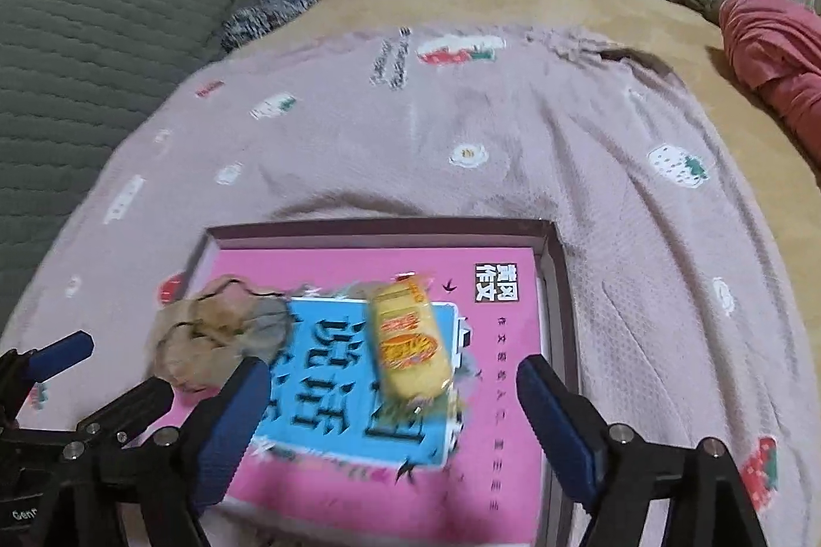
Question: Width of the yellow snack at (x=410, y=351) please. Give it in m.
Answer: 0.040 m

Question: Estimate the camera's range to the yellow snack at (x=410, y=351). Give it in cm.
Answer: 21.2 cm

